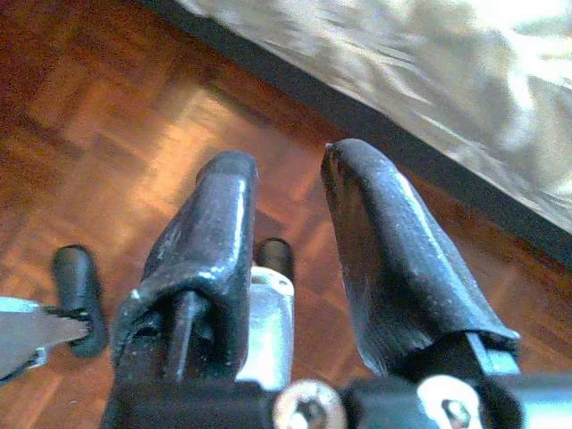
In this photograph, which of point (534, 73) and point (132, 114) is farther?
point (132, 114)

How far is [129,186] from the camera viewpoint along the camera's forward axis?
64.9 centimetres

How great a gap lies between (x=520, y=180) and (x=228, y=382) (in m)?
0.47

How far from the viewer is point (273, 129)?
0.66 metres

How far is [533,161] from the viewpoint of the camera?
367 mm

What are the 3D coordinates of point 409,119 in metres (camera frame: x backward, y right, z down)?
(-0.425, 0.150, -0.110)

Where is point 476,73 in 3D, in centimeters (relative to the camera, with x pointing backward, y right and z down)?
(-30.0, 16.3, -11.6)

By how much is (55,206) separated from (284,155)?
1.384ft

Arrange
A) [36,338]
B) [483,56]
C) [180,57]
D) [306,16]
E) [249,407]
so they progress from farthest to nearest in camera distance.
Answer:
[180,57] > [36,338] > [306,16] > [483,56] > [249,407]

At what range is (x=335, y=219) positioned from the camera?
0.09 meters

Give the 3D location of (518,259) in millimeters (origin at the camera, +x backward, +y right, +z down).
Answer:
(-688, 455, 94)

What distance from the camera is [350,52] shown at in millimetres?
368

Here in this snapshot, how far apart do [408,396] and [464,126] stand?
379 mm

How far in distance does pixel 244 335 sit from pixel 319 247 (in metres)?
0.62

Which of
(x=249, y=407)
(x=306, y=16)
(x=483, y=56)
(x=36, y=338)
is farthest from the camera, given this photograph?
(x=36, y=338)

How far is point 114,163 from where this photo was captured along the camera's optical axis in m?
0.65

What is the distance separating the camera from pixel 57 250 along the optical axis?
0.63 metres

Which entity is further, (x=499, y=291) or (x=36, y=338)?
(x=499, y=291)

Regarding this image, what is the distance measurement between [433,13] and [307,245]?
0.46 m

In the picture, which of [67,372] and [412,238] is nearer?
[412,238]

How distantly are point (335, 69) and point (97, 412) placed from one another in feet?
2.32

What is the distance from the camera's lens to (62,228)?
640mm

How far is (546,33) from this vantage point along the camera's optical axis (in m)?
0.27
